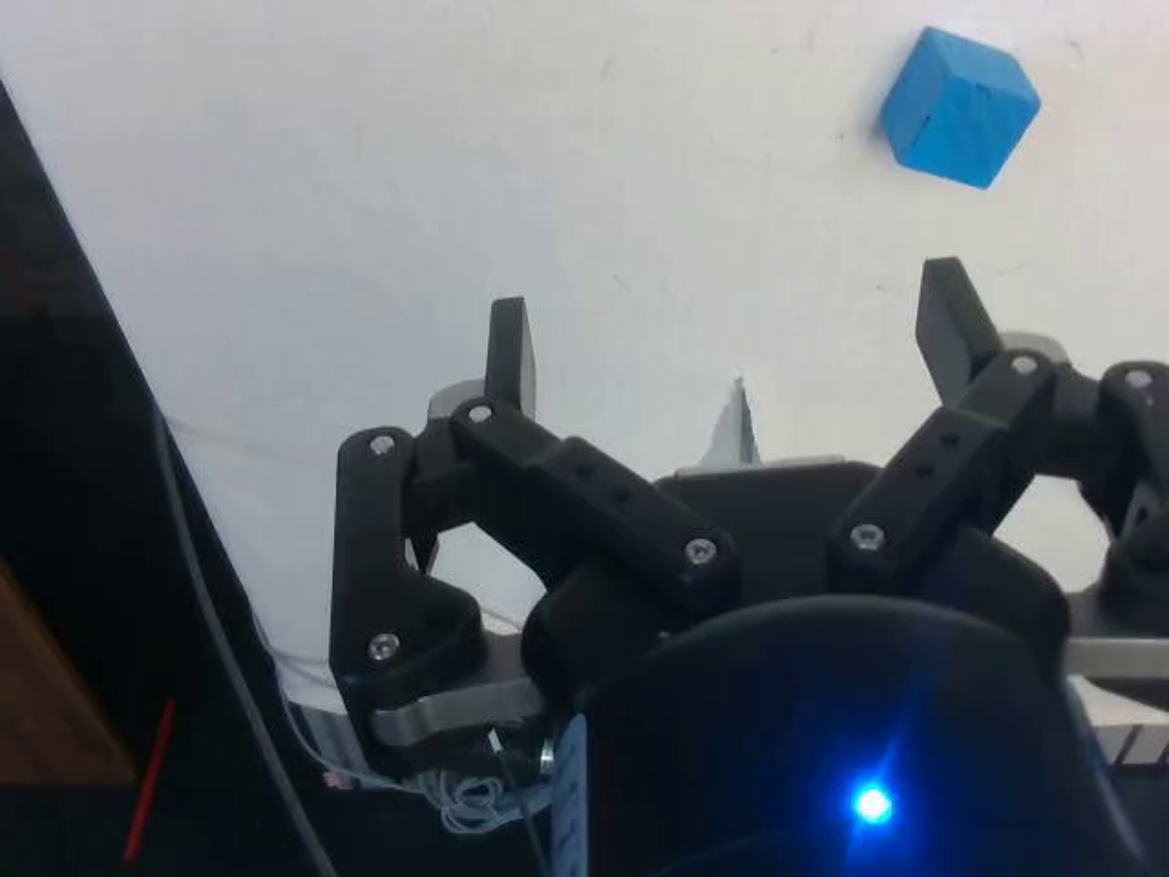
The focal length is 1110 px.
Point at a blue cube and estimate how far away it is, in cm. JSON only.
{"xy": [958, 108], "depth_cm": 51.8}
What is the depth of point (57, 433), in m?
1.447
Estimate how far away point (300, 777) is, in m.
1.127
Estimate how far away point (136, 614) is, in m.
1.263
